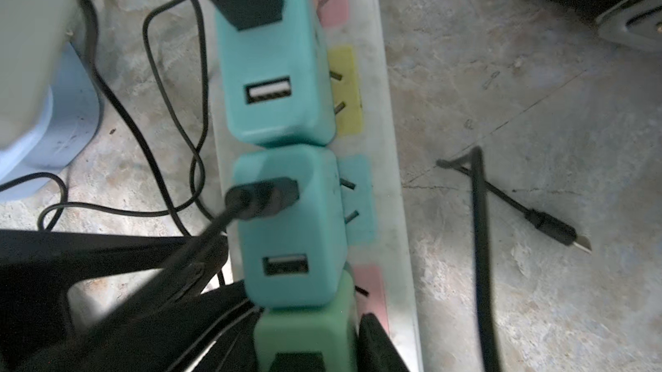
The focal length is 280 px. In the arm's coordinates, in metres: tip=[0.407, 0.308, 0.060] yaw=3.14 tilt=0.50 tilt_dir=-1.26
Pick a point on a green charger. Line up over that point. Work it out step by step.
Green charger: at (306, 337)
Spot straight below the gripper: (308, 330)
Gap right in the image ~ 0.003 m
Gap up in the image ~ 0.010 m, after correcting for the viewing angle (in raw pixels, the point is below the landing spot)
Image right, in the arm's axes = (cos(yaw), sin(yaw)) = (cos(3.14), sin(3.14)) = (-1.000, 0.002)
Image up, in the arm's axes = (-sin(yaw), cos(yaw)) = (-0.002, -1.000)
Move = gap right * image right + gap up * image up = 0.003 * (-1.000, 0.002) + 0.010 * (-0.002, -1.000) = (-0.003, -0.010) m
Target = tip + move = (0.407, 0.308) + (-0.003, -0.010) = (0.404, 0.298) m
Length of the move = sqrt((-0.003)**2 + (-0.010)**2) = 0.010 m
Already lined up (within 0.02 m)? 0.010 < 0.02, so yes
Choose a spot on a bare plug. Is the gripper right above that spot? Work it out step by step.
Bare plug: at (547, 227)
Spot straight below the gripper: (308, 330)
Gap right in the image ~ 0.103 m
Gap up in the image ~ 0.027 m
Image right, in the arm's axes = (cos(yaw), sin(yaw)) = (cos(3.14), sin(3.14)) = (-1.000, 0.002)
Image up, in the arm's axes = (-sin(yaw), cos(yaw)) = (-0.002, -1.000)
Move = gap right * image right + gap up * image up = 0.103 * (-1.000, 0.002) + 0.027 * (-0.002, -1.000) = (-0.103, -0.027) m
Target = tip + move = (0.407, 0.308) + (-0.103, -0.027) = (0.304, 0.281) m
Length of the move = sqrt((-0.103)**2 + (-0.027)**2) = 0.106 m
Lined up (within 0.02 m)? 0.106 >= 0.02, so no
